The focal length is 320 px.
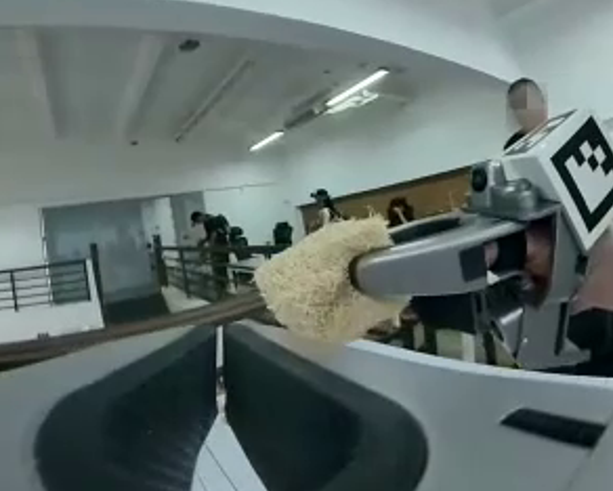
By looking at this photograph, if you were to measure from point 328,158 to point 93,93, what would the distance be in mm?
4723

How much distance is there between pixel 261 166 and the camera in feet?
23.878

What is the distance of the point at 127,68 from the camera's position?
3.435 metres

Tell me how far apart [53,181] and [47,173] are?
0.216 m

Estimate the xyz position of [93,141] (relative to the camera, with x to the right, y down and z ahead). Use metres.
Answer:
(-4.269, -1.994, 5.179)

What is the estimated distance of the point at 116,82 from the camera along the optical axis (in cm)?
370.4

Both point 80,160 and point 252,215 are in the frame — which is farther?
point 252,215

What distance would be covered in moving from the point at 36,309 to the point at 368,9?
6.916 meters

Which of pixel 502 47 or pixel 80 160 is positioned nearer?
pixel 502 47

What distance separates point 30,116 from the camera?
363.5 centimetres

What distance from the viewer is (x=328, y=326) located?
7.88 inches

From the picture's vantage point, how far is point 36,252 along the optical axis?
15.431 feet

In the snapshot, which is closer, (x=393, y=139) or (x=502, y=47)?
(x=502, y=47)

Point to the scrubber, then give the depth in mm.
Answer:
[315,280], 197 mm

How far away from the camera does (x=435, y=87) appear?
5.017 metres

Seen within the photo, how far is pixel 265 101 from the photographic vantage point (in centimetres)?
545.4

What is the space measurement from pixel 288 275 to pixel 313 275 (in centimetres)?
1.5

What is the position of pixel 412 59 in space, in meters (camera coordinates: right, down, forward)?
(0.821, -1.265, 2.041)
